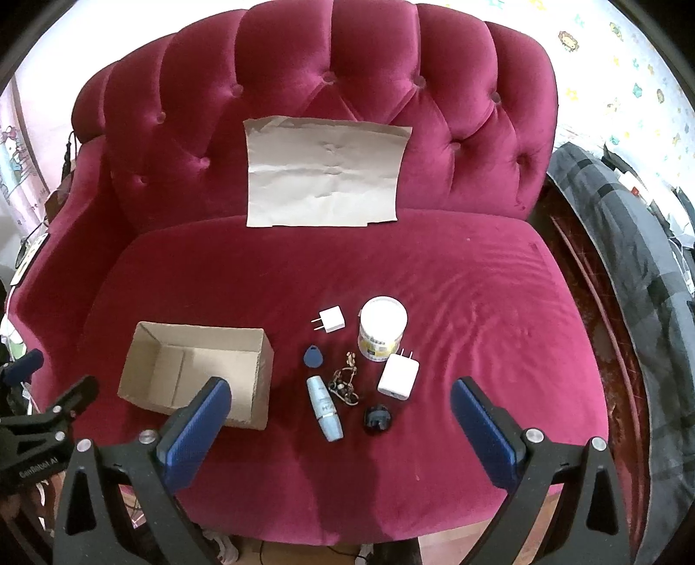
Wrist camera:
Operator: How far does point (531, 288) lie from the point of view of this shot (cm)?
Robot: 43.3 centimeters.
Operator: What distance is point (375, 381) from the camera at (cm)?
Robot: 35.3 centimeters.
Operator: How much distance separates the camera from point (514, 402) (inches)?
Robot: 12.8 inches.
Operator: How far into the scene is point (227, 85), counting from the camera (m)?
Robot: 0.366 meters.
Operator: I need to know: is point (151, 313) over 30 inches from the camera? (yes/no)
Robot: No.
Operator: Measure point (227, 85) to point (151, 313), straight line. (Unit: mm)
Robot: 471 millimeters.
